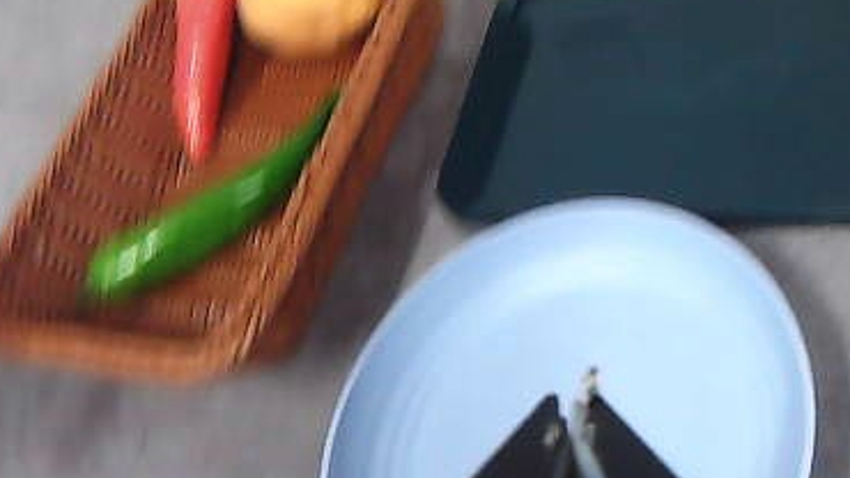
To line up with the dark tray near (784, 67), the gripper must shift right.
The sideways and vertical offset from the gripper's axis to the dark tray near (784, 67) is 9.5 cm right and 2.9 cm down.
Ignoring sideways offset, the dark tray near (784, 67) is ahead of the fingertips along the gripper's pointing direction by 33.5 cm.
